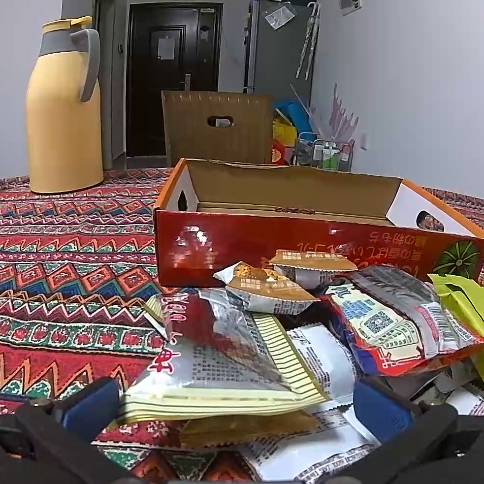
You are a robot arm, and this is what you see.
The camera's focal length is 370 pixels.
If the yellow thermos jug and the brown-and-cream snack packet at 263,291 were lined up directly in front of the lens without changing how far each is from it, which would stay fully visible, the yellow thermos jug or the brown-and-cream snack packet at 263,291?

The brown-and-cream snack packet

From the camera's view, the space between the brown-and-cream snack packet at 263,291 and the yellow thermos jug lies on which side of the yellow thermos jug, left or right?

Right

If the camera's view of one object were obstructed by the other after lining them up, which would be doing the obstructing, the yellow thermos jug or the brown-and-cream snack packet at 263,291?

The brown-and-cream snack packet

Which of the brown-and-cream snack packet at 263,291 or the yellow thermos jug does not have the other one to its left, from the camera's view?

The yellow thermos jug

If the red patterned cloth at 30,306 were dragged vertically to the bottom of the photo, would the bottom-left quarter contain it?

Yes

